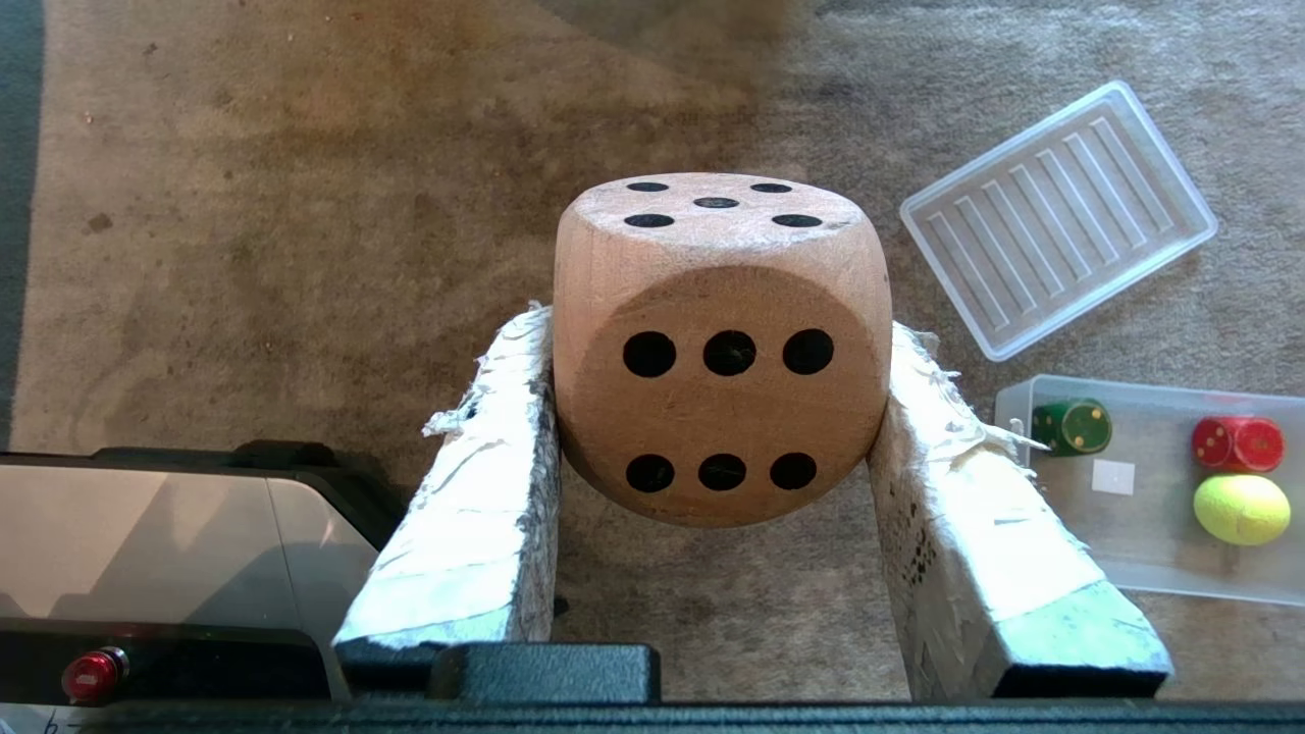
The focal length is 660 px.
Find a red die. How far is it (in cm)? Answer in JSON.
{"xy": [1236, 444], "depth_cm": 60.9}
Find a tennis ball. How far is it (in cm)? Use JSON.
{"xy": [1240, 510], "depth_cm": 60.0}
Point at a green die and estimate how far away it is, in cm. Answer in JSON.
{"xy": [1069, 426], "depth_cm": 60.0}
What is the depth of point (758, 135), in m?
0.67
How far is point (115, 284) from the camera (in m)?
0.67
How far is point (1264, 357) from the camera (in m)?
0.66
